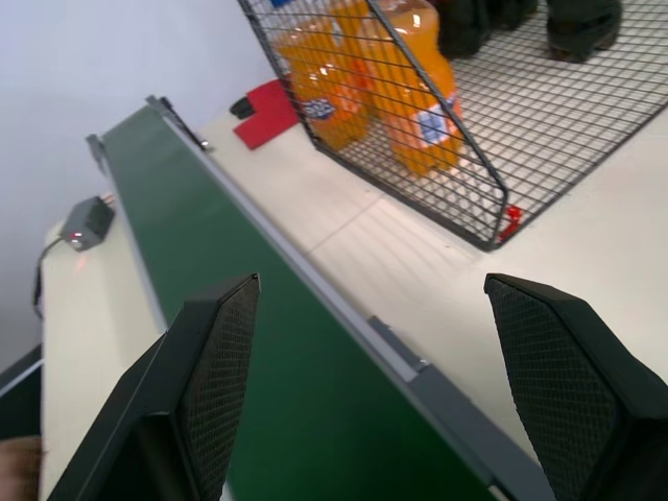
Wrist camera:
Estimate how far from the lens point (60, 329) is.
44.8 centimeters
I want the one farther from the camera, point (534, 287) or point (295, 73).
point (295, 73)
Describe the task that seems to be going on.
A robot gripper seems to be set up to move items between a conveyor belt and a wire basket.
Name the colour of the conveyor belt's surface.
The conveyor belt's surface is dark green.
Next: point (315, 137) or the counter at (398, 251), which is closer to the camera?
the counter at (398, 251)
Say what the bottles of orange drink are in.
The bottles of orange drink are in a black wire basket.
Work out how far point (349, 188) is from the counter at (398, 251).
10.1 centimeters
